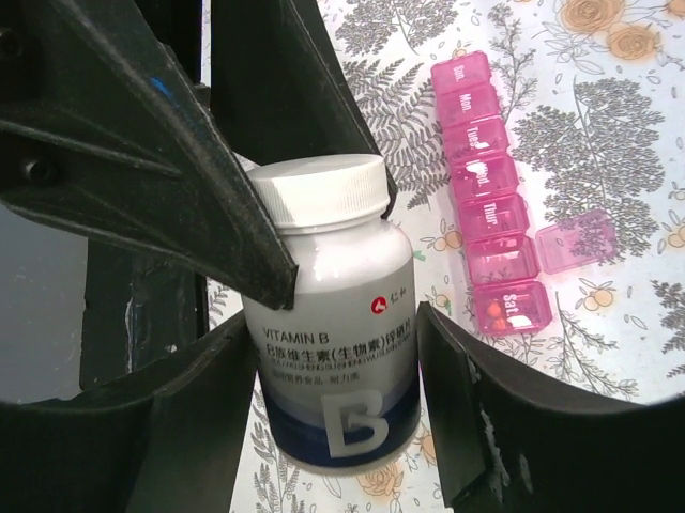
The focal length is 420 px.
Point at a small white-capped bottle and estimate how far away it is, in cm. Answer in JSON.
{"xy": [338, 358], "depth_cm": 10.4}
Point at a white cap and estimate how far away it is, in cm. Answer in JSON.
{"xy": [317, 191], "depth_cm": 9.6}
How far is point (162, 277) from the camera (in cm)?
36.1
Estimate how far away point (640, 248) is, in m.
0.246
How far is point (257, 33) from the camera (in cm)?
12.5
